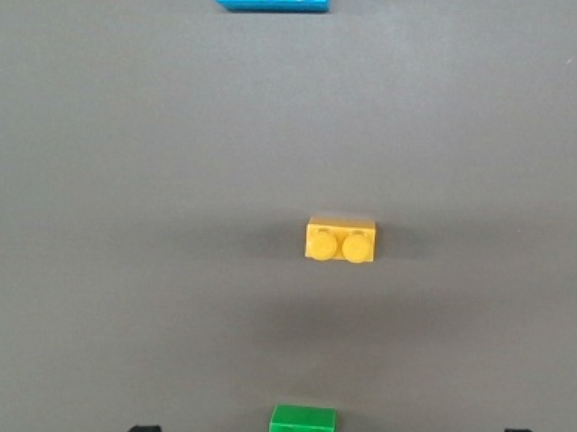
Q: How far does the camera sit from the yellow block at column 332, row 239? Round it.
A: 52 centimetres.
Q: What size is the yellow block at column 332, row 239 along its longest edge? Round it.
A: 6 centimetres.
